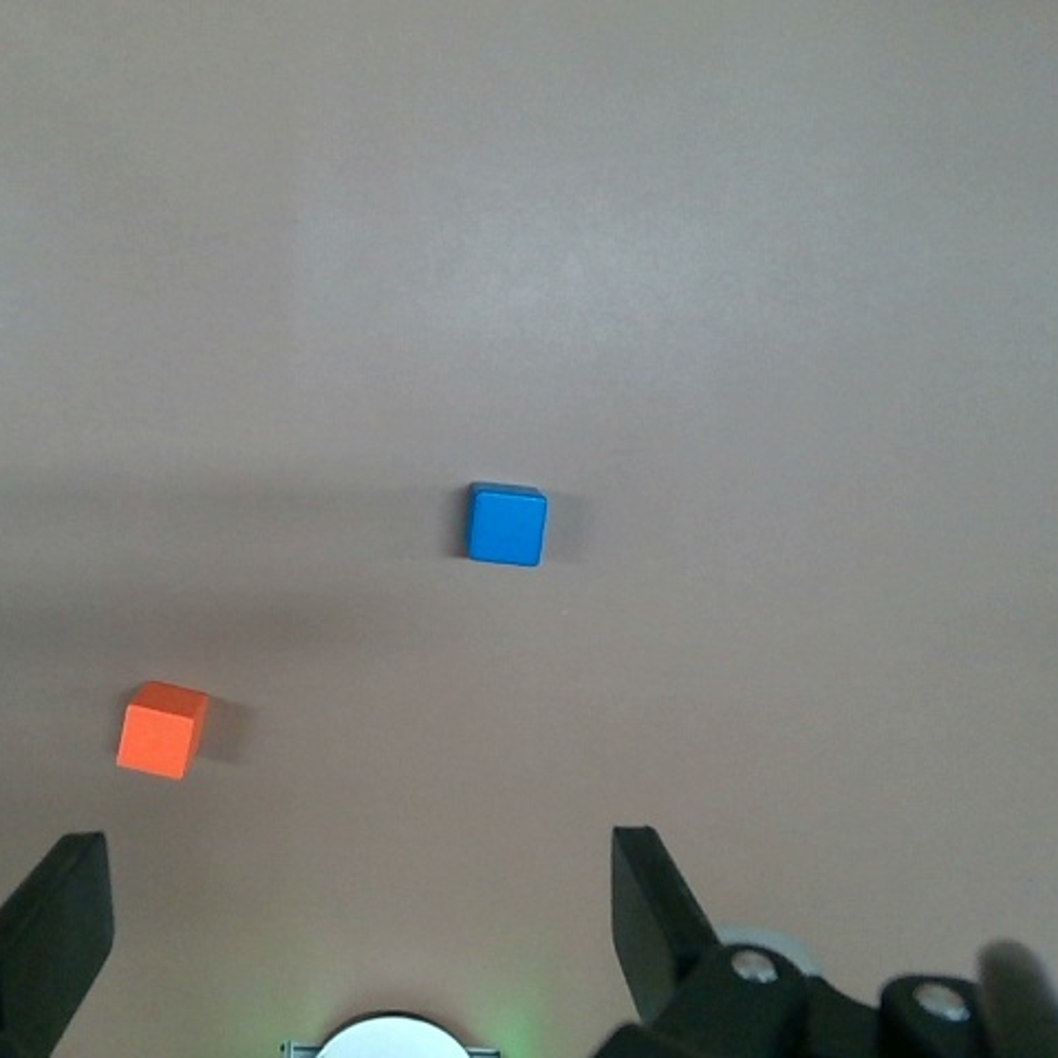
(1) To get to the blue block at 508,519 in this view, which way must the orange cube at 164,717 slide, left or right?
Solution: right
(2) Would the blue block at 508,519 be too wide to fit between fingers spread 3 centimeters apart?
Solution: yes
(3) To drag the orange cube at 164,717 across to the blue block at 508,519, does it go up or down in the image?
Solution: up
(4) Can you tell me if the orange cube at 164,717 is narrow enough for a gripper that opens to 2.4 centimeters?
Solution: no
